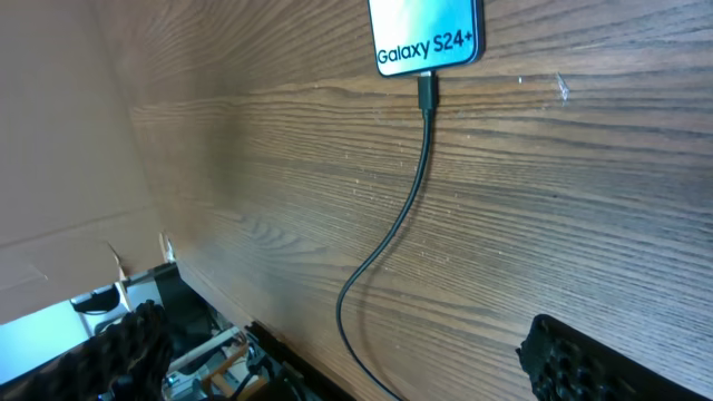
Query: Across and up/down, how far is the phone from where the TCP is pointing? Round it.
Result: 4 cm to the right / 7 cm up
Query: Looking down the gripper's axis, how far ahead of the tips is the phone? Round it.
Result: 16 cm
